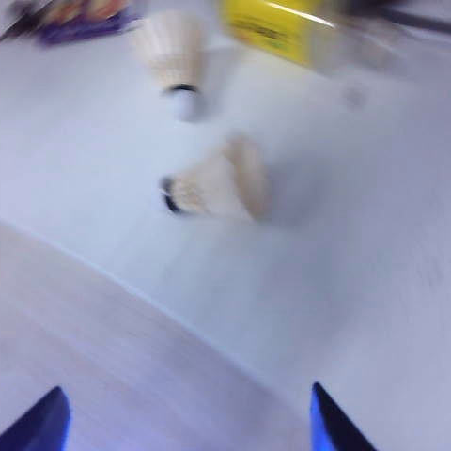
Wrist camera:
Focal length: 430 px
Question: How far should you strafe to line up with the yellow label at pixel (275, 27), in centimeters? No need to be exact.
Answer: The lateral offset of the yellow label at pixel (275, 27) from the gripper fingertips is 4 cm to the right.

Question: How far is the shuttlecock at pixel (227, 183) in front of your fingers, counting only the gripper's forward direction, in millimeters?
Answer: The axial distance from the jaws to the shuttlecock at pixel (227, 183) is 235 mm.

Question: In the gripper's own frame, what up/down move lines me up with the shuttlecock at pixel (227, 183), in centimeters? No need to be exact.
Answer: The gripper's vertical error to the shuttlecock at pixel (227, 183), expressed in its own frame, is 6 cm down.

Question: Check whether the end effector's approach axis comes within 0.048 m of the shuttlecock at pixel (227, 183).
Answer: No

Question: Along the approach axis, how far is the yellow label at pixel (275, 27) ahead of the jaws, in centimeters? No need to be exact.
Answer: Along where the gripper points, the separation between its tips and the yellow label at pixel (275, 27) is 32 cm.

